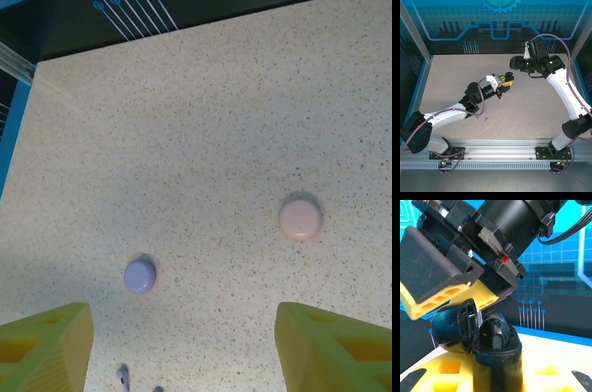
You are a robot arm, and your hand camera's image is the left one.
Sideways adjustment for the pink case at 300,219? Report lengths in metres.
Roughly 0.140 m right.
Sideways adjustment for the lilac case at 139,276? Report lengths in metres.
Roughly 0.059 m left.
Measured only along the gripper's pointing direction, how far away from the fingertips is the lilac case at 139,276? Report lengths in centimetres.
29.2 cm more.
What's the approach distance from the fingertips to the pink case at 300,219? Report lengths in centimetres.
Close to 25.6 cm.
